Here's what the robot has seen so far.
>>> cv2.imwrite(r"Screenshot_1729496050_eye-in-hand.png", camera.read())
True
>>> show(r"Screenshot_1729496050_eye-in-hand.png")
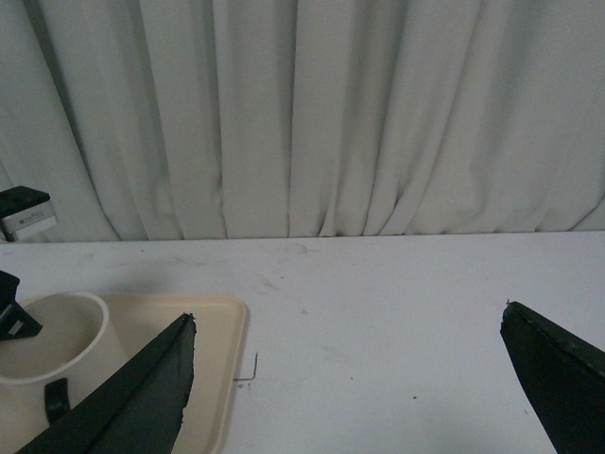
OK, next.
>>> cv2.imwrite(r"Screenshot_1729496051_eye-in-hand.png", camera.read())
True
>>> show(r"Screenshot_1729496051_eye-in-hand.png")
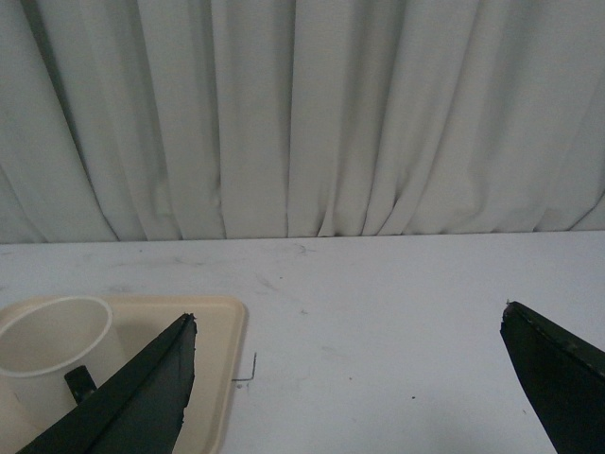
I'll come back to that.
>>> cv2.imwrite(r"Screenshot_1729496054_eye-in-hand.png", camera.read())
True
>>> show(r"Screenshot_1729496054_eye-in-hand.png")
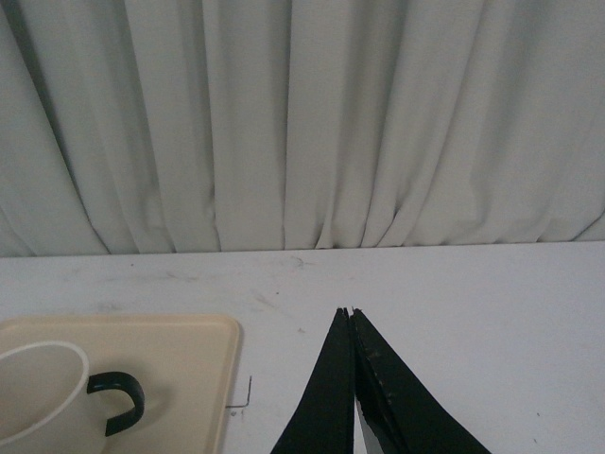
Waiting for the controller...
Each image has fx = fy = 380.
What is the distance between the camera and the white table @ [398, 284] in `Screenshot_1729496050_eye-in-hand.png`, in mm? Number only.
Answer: 531
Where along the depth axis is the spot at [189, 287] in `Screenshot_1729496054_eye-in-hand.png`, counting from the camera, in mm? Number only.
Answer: 538
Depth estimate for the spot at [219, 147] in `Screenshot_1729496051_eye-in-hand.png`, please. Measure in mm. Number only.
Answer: 519
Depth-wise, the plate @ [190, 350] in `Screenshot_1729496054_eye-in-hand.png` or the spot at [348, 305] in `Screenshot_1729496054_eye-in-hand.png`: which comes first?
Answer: plate @ [190, 350] in `Screenshot_1729496054_eye-in-hand.png`
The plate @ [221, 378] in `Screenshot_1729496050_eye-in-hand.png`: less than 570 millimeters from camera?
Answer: Yes.
